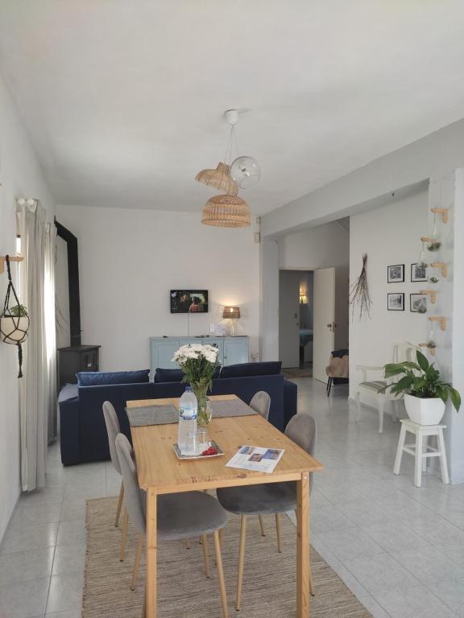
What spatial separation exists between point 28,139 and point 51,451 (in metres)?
3.12

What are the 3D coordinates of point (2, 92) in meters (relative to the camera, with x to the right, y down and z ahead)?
(-1.54, -1.45, 3.00)

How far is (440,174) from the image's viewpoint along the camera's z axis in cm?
396

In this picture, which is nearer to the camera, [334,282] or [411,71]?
[411,71]

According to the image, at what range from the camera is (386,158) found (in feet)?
15.3

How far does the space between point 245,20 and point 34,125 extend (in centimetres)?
234

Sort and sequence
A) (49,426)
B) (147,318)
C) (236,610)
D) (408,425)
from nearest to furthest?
(236,610) → (408,425) → (49,426) → (147,318)

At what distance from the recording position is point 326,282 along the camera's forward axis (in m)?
8.33

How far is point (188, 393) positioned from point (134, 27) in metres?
2.03

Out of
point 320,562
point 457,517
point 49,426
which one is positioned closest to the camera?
point 320,562

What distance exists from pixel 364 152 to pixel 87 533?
4.22 metres

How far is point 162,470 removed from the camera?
2143mm

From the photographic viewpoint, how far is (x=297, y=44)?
260 centimetres

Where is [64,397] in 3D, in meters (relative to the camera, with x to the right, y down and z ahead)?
(-1.68, 0.89, 4.50)

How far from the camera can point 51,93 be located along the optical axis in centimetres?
328

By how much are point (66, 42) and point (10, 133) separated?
1031mm

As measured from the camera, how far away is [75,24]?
2432mm

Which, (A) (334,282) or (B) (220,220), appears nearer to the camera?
(B) (220,220)

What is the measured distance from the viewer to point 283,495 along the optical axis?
2.52 metres

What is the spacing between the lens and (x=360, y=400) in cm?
661

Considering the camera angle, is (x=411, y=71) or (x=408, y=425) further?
(x=408, y=425)

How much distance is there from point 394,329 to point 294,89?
145 inches

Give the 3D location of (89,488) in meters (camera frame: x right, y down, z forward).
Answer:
(-1.19, 1.50, 3.75)
